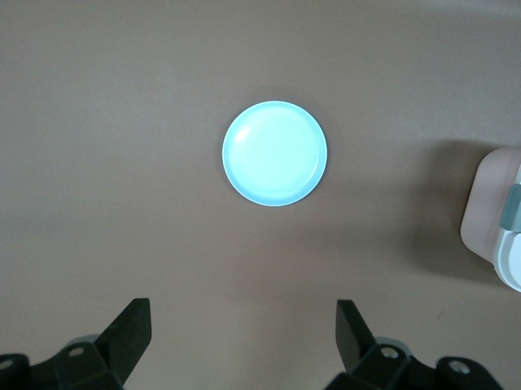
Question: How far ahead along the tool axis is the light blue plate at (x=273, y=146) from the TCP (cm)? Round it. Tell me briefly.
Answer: Something like 42 cm.

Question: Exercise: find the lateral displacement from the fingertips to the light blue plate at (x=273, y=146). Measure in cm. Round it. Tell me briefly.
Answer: 3 cm to the right, approximately.

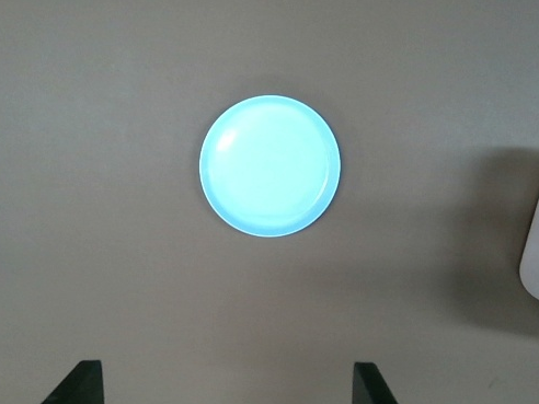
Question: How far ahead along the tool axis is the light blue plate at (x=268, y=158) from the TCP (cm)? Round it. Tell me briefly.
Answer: Something like 42 cm.

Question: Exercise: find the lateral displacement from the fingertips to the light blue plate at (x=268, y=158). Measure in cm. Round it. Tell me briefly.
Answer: 3 cm to the right, approximately.

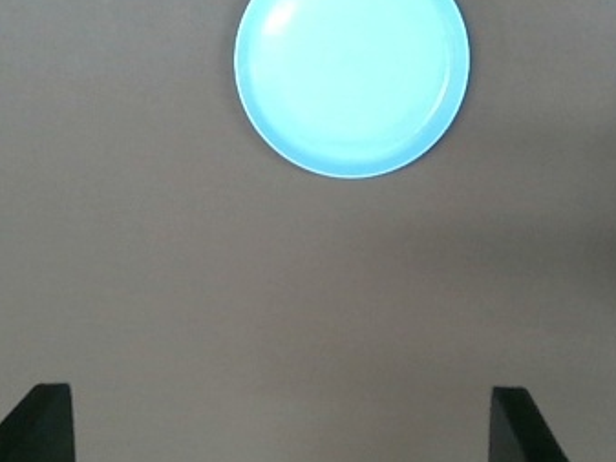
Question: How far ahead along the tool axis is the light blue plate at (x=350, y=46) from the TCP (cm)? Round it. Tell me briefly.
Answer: Something like 42 cm.

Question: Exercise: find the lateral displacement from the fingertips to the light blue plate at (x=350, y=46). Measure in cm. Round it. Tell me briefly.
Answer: 3 cm to the right, approximately.

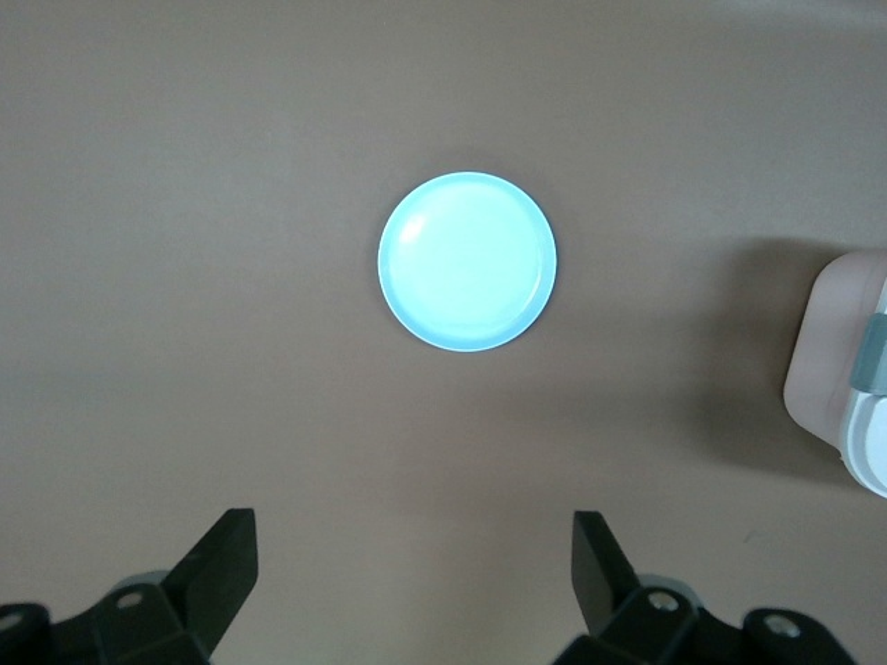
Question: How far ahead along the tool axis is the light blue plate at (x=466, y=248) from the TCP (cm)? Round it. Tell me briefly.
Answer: Something like 42 cm.

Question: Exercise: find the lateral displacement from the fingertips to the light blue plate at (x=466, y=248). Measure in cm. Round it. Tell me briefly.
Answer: 3 cm to the right, approximately.

